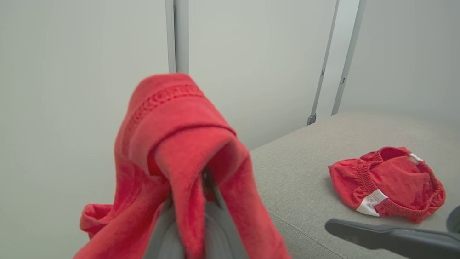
I need the width of the cloth seen at 386,183. Use inches.
=> 6.5
How far does the camera sit from the cloth seen at 386,183 (inches)?
=> 15.3
